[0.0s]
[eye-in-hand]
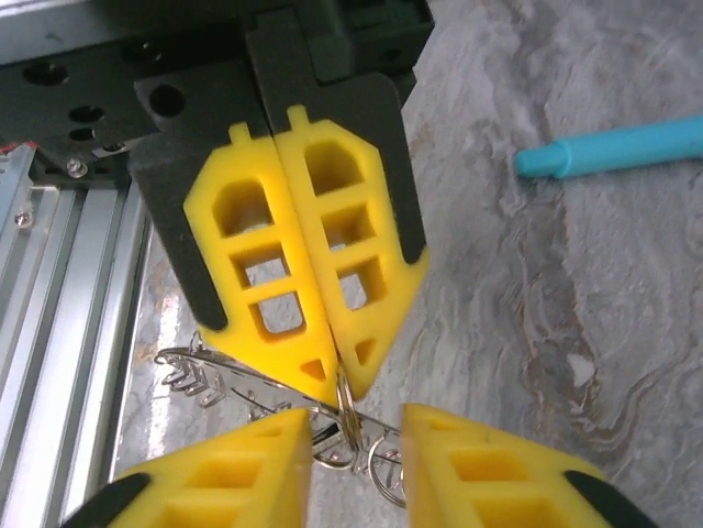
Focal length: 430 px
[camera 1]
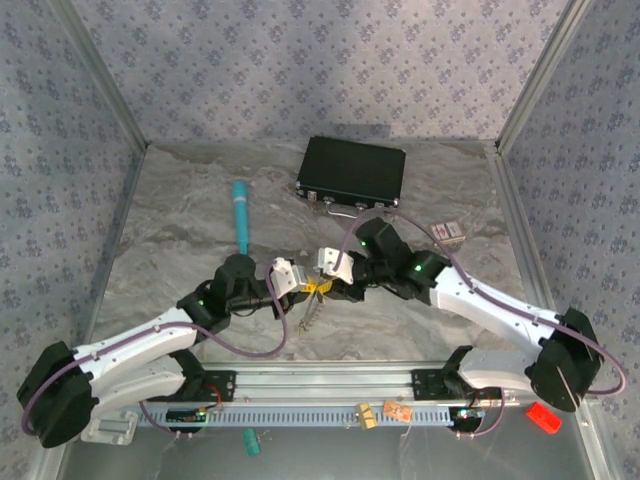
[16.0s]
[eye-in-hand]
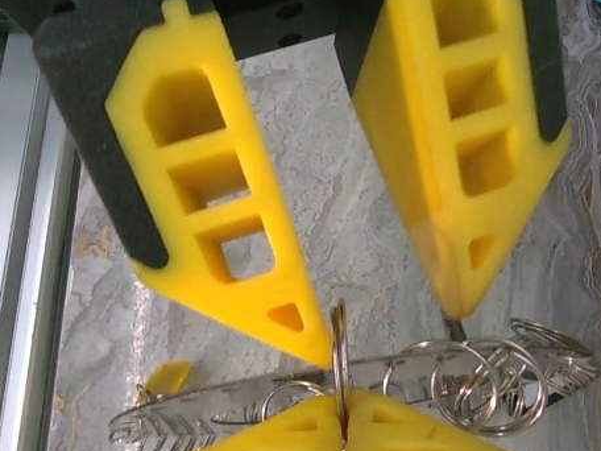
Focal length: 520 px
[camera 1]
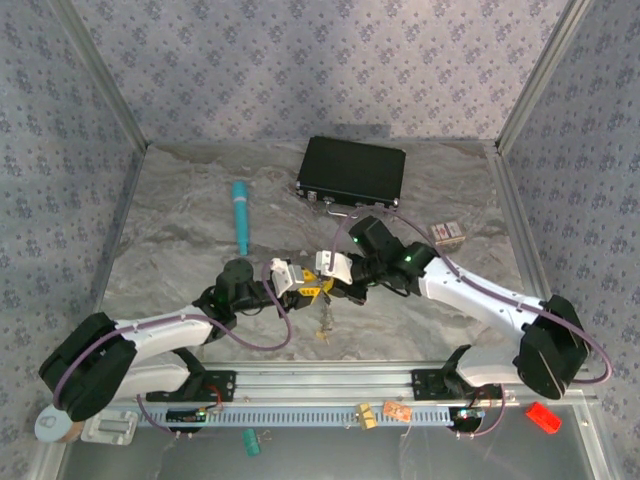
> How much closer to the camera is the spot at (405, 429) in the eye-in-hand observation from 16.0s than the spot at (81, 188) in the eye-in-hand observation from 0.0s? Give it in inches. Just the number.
9.5
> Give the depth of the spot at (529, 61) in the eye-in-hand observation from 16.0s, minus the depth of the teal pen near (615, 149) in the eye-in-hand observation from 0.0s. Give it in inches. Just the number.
-10.2
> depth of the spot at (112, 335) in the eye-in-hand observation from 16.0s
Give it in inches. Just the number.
9.5
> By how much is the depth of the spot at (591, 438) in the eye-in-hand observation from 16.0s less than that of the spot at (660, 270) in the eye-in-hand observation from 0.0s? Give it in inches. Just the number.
4.3
